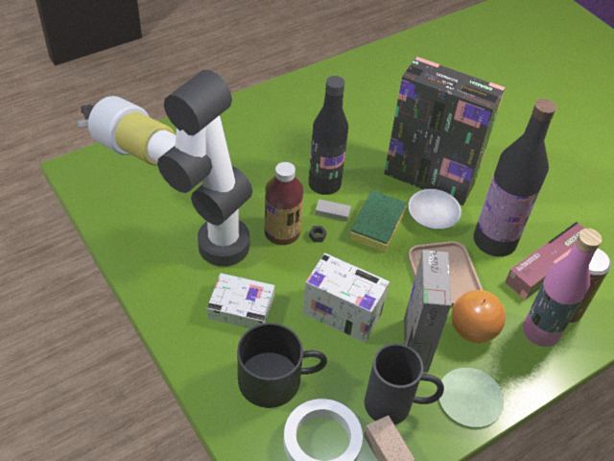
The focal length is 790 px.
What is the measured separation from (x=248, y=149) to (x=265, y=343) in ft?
1.445

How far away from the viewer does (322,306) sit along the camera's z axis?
1189 millimetres

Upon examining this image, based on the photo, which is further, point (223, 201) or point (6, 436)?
point (6, 436)

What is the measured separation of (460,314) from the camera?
1.176m

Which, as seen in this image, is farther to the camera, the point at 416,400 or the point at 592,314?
the point at 592,314

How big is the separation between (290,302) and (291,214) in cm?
13.9

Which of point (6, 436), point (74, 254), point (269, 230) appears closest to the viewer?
point (269, 230)

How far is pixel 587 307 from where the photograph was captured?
1229 mm

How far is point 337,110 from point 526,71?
1.918 feet

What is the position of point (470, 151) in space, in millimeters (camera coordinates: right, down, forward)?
(271, -131, 1304)

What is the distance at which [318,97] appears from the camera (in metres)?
1.564

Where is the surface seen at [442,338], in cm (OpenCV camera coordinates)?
(21.0, 16.7, 121.6)

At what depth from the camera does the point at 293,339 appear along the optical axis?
1122 mm

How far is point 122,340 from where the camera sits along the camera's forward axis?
220.1 centimetres

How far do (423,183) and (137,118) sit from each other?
0.519 m

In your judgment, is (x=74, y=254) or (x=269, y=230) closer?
(x=269, y=230)

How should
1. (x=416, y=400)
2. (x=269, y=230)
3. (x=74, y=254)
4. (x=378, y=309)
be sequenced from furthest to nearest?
(x=74, y=254), (x=269, y=230), (x=378, y=309), (x=416, y=400)

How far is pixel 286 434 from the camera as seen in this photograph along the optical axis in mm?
1074

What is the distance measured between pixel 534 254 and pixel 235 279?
48.9cm

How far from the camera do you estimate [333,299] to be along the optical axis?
116.2 cm

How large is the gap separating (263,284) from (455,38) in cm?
80.2

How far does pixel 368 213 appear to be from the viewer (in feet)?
4.387

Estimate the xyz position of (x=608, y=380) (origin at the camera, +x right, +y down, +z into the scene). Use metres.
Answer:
(0.846, 0.421, 2.205)
